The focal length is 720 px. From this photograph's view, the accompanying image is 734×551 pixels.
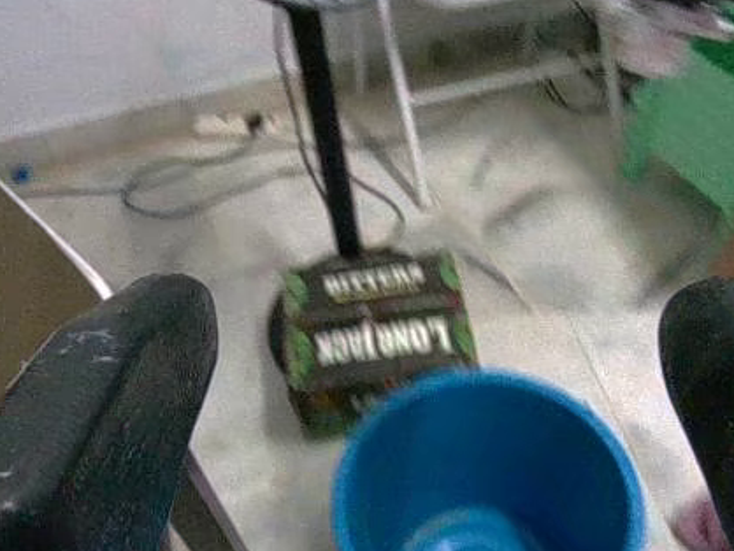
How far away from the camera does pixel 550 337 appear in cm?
100.7

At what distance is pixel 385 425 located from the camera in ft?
2.259

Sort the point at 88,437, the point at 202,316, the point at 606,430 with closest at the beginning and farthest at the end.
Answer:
the point at 88,437 < the point at 202,316 < the point at 606,430

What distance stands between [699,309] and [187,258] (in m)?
1.119

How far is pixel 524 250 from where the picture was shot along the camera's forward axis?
113.0 centimetres

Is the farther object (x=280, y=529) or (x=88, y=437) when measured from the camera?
(x=280, y=529)

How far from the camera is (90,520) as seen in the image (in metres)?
0.064

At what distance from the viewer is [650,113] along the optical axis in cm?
112.5

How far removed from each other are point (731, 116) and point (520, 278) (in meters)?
0.374

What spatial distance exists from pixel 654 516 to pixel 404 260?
16.90 inches

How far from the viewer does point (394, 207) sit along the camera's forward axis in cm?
121.8

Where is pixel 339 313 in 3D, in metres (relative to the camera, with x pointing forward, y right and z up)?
(0.878, -0.033, -0.046)

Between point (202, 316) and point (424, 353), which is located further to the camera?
point (424, 353)

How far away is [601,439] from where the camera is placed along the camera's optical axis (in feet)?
2.128

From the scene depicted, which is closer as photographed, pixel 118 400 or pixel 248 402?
pixel 118 400

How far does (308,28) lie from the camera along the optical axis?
0.752 metres

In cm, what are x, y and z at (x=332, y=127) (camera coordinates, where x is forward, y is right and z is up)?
(83.8, -4.0, 17.4)

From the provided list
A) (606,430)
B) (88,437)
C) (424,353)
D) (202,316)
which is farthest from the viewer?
(424,353)

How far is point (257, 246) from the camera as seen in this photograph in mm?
1173

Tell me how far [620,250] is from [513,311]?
0.723 ft

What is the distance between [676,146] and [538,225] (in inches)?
9.69

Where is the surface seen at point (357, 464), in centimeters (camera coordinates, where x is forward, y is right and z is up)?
(65.3, -0.9, -17.2)

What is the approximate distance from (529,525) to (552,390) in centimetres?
20.3
